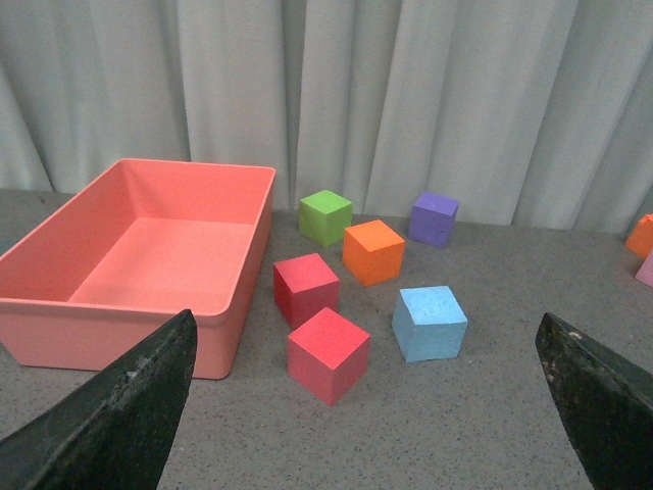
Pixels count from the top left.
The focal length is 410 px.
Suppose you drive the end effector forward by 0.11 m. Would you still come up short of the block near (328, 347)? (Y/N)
Y.
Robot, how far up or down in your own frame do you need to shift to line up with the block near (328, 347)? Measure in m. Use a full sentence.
In the wrist view, the vertical jog that puts the tool tip in line with the block near (328, 347) is 0.207 m down.
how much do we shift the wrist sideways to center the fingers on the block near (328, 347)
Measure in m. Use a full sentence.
To line the gripper up with the block near (328, 347), it needs to move 0.008 m to the left.
